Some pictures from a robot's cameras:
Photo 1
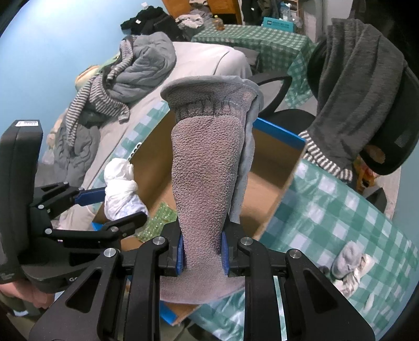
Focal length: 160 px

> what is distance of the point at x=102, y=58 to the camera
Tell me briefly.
Approximately 1.269 metres.
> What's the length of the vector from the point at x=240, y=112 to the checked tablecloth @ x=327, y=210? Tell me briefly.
0.263 metres
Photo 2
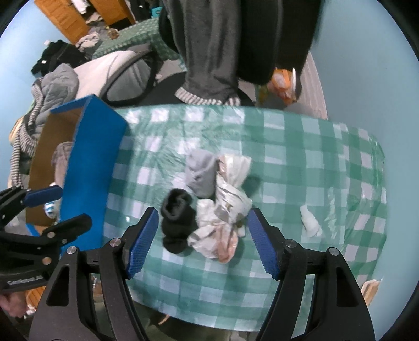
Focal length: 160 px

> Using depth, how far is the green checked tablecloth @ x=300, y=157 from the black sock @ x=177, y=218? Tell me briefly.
That's roughly 0.206 metres.
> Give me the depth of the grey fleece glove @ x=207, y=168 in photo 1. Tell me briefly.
It's roughly 0.090 metres from the lens.
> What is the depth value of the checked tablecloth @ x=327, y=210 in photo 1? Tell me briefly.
Its depth is about 0.224 metres.
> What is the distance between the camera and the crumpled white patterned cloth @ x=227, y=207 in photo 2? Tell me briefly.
Its depth is about 0.190 metres.
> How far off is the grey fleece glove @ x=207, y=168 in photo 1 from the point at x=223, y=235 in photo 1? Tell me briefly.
Best guess: 0.040 metres.
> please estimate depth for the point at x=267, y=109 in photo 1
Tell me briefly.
Roughly 0.595 metres from the viewpoint.
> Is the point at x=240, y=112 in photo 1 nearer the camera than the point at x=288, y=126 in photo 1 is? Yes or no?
yes
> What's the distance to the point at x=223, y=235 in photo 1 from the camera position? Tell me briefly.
The point at x=223, y=235 in photo 1 sits about 0.087 metres away.
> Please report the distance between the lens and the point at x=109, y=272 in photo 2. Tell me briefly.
It's about 0.054 metres away.
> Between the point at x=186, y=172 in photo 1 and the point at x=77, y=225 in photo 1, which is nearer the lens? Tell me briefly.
That would be the point at x=186, y=172 in photo 1.
